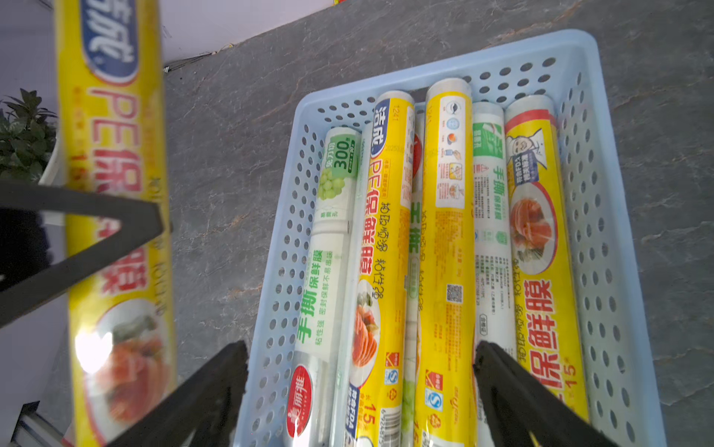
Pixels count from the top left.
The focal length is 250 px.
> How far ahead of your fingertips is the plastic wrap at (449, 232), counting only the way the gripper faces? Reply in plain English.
3.7 inches.
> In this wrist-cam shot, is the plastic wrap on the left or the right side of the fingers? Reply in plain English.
Right, I think.
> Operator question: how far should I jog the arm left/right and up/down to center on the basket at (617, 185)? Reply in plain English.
Translate 6.0 inches right and 1.5 inches up.
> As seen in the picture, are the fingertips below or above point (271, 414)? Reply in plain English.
In the picture, the fingertips are above point (271, 414).
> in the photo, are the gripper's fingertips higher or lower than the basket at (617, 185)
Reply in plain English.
The gripper's fingertips are lower in the photo.
